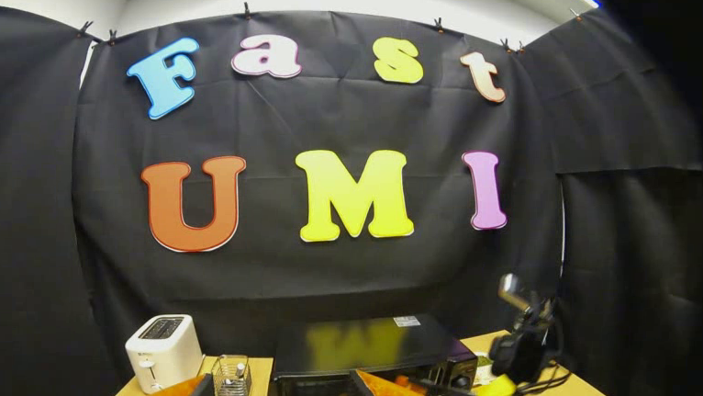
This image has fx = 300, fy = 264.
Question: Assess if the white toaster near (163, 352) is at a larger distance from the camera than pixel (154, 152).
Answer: nope

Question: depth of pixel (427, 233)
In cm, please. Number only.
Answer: 84.3

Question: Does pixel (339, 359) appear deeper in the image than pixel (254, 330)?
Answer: nope

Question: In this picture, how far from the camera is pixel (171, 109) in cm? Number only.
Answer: 72.3

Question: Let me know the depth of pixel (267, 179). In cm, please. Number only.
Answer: 76.4

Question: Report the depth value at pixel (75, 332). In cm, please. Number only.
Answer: 43.3

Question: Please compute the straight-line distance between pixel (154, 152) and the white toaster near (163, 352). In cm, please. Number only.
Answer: 61.9

